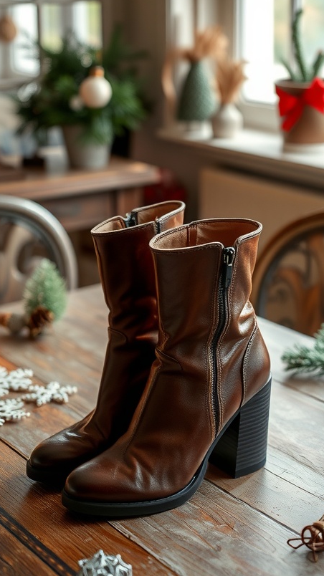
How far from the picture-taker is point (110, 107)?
2289mm

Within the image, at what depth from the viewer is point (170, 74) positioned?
248 cm

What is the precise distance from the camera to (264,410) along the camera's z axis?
1.02 metres

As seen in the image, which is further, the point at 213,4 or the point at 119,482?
the point at 213,4

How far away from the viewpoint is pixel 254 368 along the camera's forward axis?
981 mm

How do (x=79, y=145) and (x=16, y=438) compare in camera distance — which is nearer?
(x=16, y=438)

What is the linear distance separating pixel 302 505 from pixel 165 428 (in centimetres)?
18

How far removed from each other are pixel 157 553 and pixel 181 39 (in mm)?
1943

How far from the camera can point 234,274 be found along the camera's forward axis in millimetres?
913

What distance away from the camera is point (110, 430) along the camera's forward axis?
3.31 ft

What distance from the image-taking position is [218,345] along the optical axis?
0.93m

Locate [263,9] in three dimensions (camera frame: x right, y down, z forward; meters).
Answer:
(0.30, -0.83, 2.44)

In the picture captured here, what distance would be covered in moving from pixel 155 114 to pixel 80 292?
1149 mm

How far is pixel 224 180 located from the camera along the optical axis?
7.83 feet

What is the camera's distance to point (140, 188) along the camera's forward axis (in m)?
2.43

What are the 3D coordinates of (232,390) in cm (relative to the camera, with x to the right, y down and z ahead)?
(8, 12, 96)

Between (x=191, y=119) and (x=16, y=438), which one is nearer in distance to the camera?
(x=16, y=438)

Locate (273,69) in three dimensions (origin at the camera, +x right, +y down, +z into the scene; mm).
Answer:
(335, -658, 2468)

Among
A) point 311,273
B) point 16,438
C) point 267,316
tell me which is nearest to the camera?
point 16,438

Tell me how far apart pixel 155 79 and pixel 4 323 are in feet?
4.46

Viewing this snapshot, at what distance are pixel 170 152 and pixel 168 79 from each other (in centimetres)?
28

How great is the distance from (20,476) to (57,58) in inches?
60.8

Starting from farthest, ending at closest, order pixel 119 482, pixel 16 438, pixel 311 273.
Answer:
1. pixel 311 273
2. pixel 16 438
3. pixel 119 482
